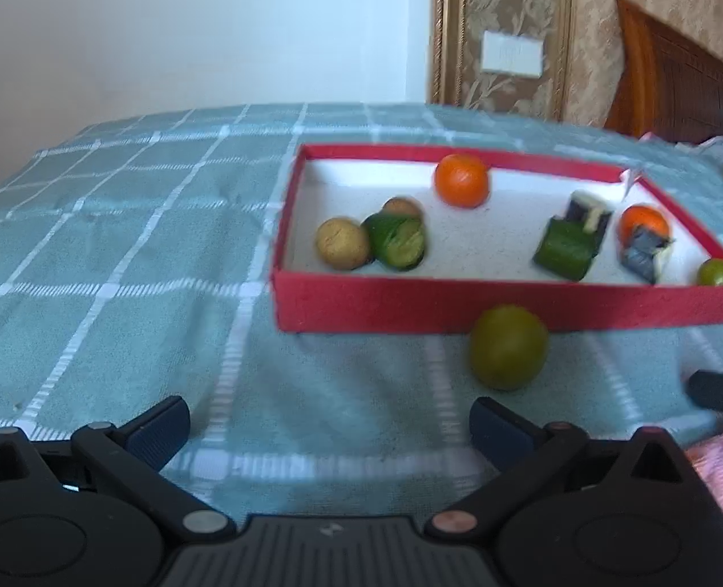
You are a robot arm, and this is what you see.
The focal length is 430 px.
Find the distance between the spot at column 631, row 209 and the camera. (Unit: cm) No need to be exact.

27

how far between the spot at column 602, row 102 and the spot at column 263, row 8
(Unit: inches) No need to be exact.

37

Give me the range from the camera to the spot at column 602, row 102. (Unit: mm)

1005

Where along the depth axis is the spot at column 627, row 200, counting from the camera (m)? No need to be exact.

0.35

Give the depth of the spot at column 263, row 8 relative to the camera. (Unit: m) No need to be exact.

0.67

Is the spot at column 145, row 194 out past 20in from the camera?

no

